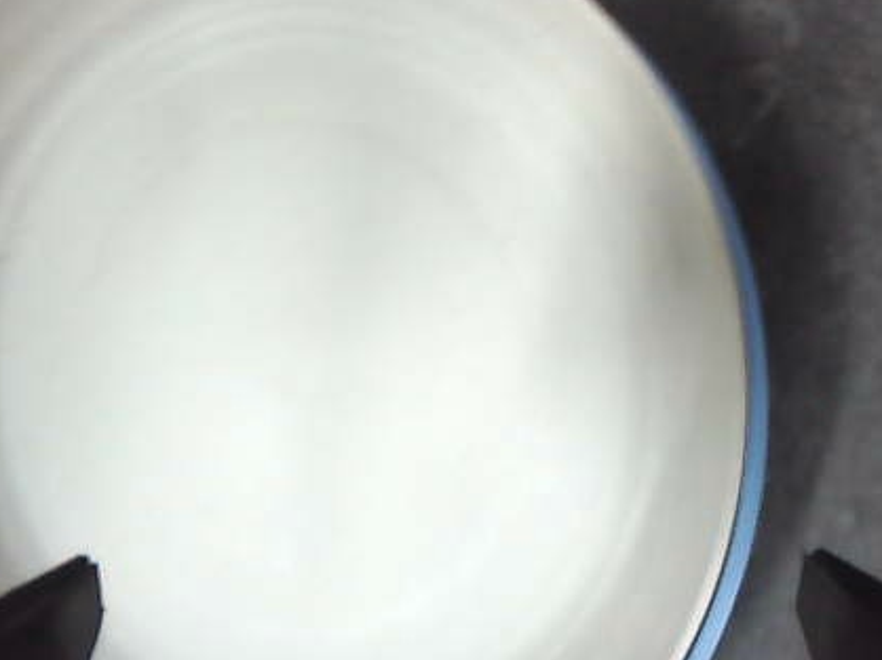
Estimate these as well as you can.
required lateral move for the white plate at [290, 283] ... Left.
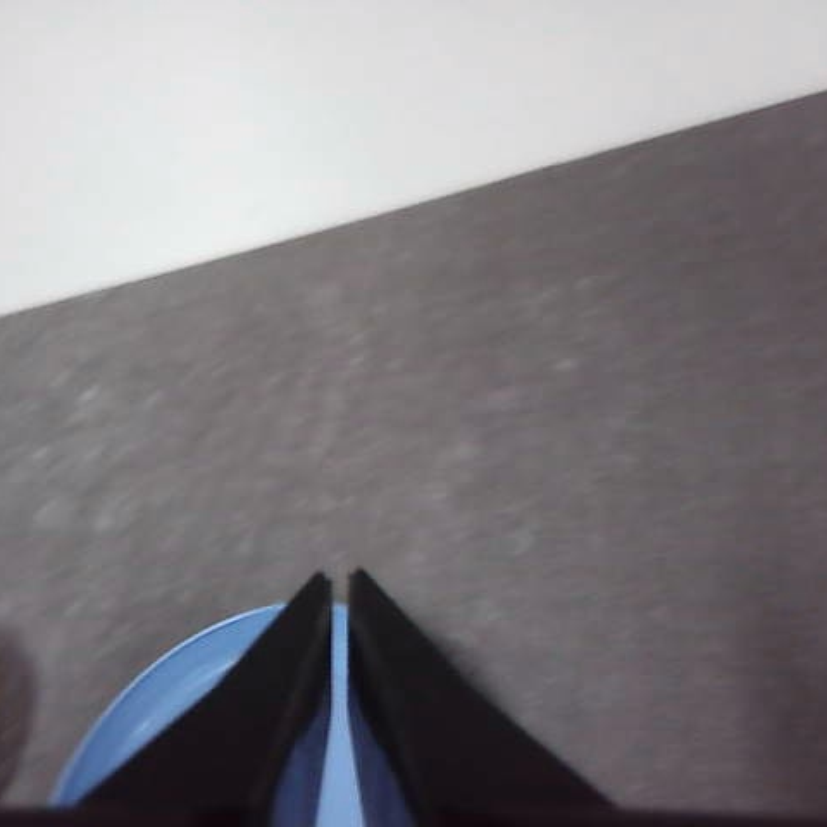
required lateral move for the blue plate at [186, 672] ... Left.
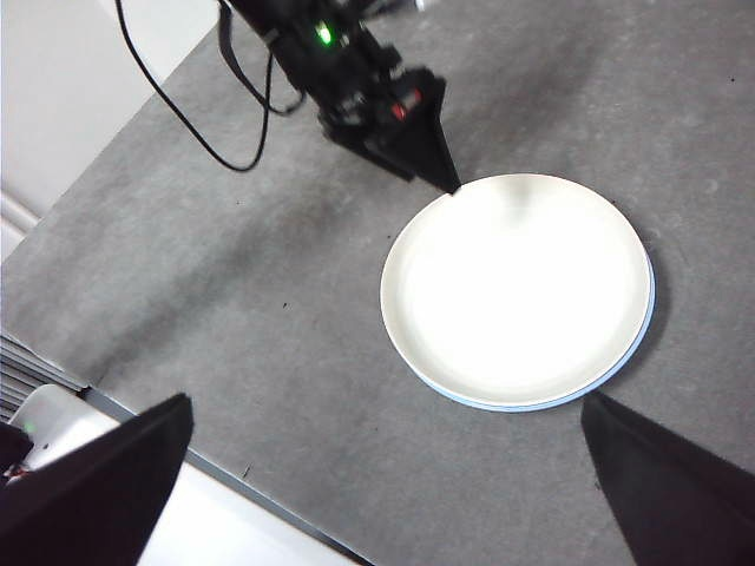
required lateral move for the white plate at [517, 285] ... Right.
